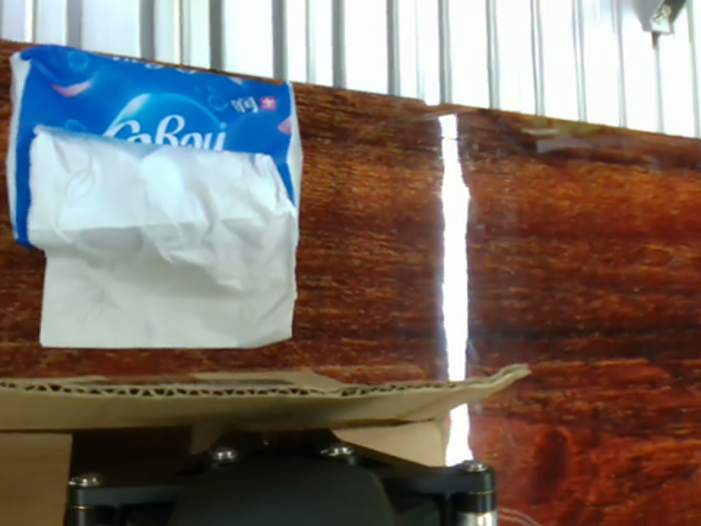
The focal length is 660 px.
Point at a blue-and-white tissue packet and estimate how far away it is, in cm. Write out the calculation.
Position in the image: (155, 151)
Opposite edges: (9, 194), (297, 207)
Size in pixels = √((297 - 9)² + (207 - 194)²) = 288 px
Real size ≈ 13.9 cm
Depth = focal length × real size / size in pixels = 660 × 13.9 / 288 = 31.9 cm
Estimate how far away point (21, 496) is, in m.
0.278
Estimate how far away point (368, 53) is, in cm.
43.1
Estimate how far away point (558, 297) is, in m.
0.476
